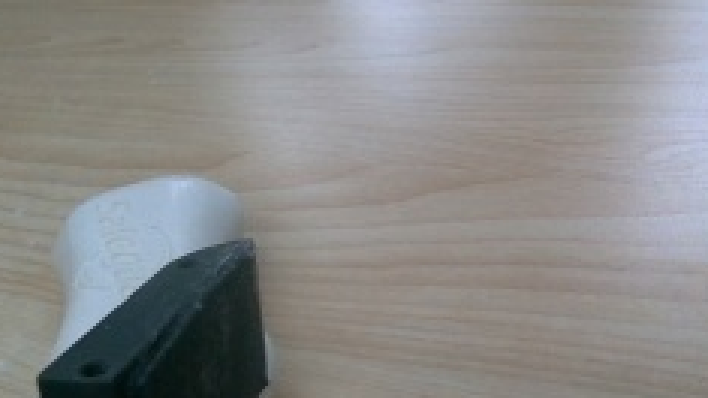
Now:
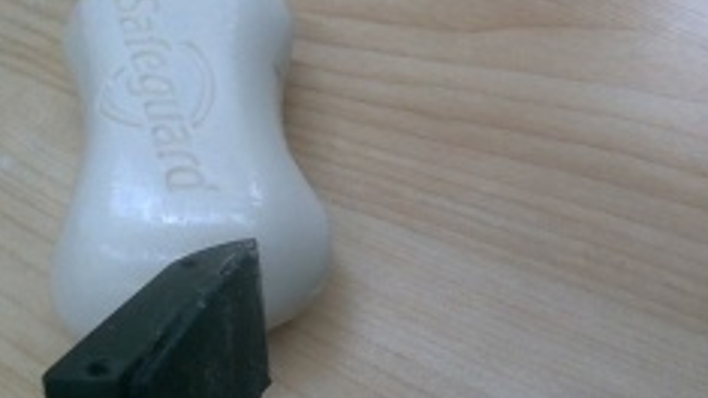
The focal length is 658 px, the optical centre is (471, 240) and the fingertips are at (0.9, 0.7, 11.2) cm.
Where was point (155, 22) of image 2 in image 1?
[126, 218]
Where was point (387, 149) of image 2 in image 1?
[331, 297]
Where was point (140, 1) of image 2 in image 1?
[115, 206]
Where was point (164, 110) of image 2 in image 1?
[130, 274]
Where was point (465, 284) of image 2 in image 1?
[408, 391]
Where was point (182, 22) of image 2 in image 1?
[147, 214]
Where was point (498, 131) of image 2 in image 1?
[426, 268]
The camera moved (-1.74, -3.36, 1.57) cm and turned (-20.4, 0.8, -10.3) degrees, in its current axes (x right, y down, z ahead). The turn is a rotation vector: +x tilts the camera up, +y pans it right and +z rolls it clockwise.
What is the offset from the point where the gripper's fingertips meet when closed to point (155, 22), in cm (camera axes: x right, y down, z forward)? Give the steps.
In image 1: (126, 218)
Lens distortion: small
Corrected for the turn = (126, 218) rotated by (20.4, -0.8, 10.3) degrees = (112, -102)
Shift in y = -102 − 22 = -124 px
Pixels from centre = -102 − 240 = -342 px
Depth = (focal length × move down − pixels from centre × move ahead) ÷ shift = (658 × (-3.36) − (-342) × 1.57) ÷ (-124) = (-2210.88 − (-536.94)) ÷ (-124) = -1673.94 ÷ (-124) = 13.5 cm
Right of the camera = (x − centre x) × depth ÷ focal length = (155 − 471) × 13.5 ÷ 658 = -6.5 cm
Down from the camera = (y − centre y) × depth ÷ focal length = (22 − 240) × 13.5 ÷ 658 = -4.5 cm
Offset = (right, down, depth) − fingertips = (-6.5, -4.5, 13.5) − (0.9, 0.7, 11.2) = (-7.4, -5.2, 2.3) cm
Between the fingers? no
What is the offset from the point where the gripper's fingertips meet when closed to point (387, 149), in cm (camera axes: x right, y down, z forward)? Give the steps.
In image 1: (331, 297)
Lens distortion: small
Corrected for the turn = (331, 297) rotated by (20.4, -0.8, 10.3) degrees = (329, 31)
Shift in y = 31 − 149 = -118 px
Pixels from centre = 31 − 240 = -209 px
Depth = (focal length × move down − pixels from centre × move ahead) ÷ shift = (658 × (-3.36) − (-209) × 1.57) ÷ (-118) = (-2210.88 − (-328.13)) ÷ (-118) = -1882.75 ÷ (-118) = 16.0 cm
Right of the camera = (x − centre x) × depth ÷ focal length = (387 − 471) × 16.0 ÷ 658 = -2.0 cm
Down from the camera = (y − centre y) × depth ÷ focal length = (149 − 240) × 16.0 ÷ 658 = -2.2 cm
Offset = (right, down, depth) − fingertips = (-2.0, -2.2, 16.0) − (0.9, 0.7, 11.2) = (-2.9, -2.9, 4.8) cm
Between the fingers? no
